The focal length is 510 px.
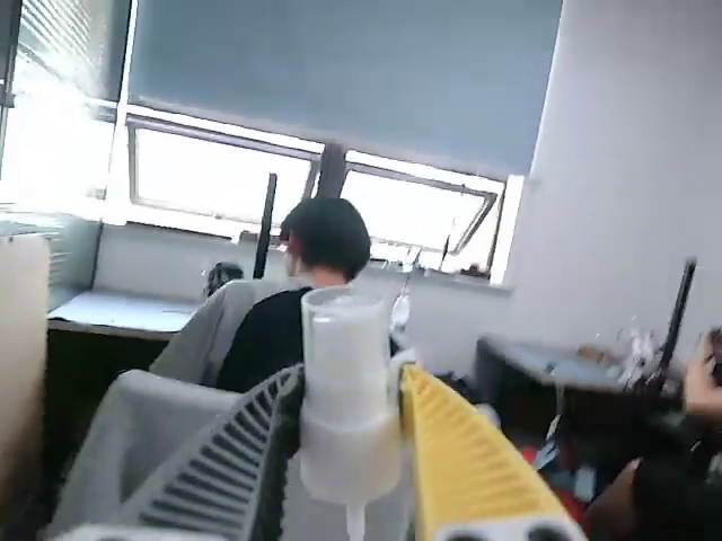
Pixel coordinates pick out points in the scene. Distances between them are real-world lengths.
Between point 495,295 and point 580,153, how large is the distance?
65.3 cm

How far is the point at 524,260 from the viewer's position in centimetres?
205.5

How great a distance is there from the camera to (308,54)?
5.496 feet

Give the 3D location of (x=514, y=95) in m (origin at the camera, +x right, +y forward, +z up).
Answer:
(0.549, 1.850, 0.640)

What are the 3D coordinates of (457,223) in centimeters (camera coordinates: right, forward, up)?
(34.9, 188.8, 17.9)

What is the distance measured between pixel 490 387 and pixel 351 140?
114.4 cm

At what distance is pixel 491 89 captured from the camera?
1.828m

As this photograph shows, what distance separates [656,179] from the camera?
6.891 ft

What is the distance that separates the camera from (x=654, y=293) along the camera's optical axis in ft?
7.099

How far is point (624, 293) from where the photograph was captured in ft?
7.041

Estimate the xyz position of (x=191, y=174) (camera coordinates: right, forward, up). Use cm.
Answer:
(-57.2, 169.3, 32.5)

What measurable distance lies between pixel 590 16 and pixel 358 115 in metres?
1.008

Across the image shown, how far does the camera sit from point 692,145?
2.107 m

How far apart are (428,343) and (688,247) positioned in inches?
46.81

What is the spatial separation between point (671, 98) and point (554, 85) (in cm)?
52.9

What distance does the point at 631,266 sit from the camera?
84.07 inches

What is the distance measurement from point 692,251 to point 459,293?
1.032 metres

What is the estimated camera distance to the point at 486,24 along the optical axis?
1.784 m
